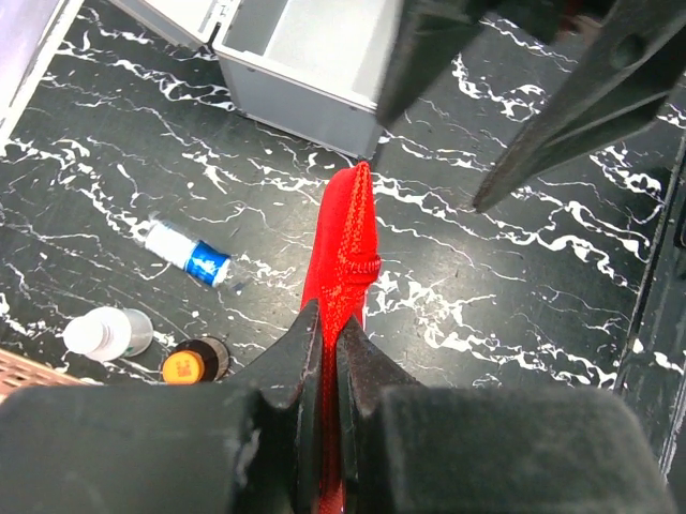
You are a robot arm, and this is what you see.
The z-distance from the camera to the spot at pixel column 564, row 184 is 48 centimetres.
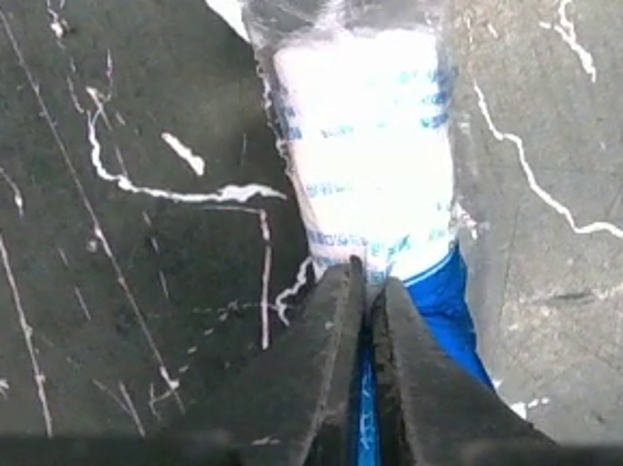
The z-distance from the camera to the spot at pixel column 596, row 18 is 17 centimetres.
